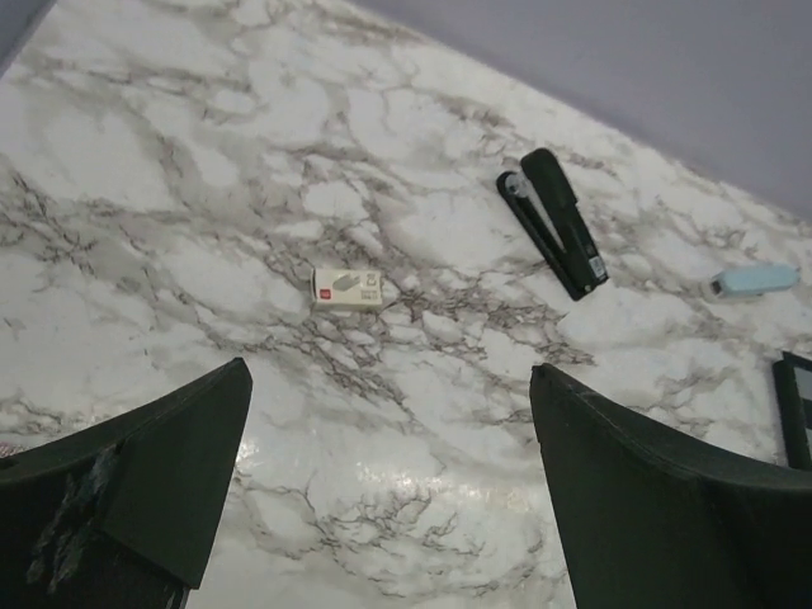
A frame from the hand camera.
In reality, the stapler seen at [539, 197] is 5 centimetres wide.
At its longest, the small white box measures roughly 6 centimetres.
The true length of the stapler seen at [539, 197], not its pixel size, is 14 centimetres.
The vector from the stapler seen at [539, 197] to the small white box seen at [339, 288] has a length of 22 centimetres.
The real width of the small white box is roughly 3 centimetres.
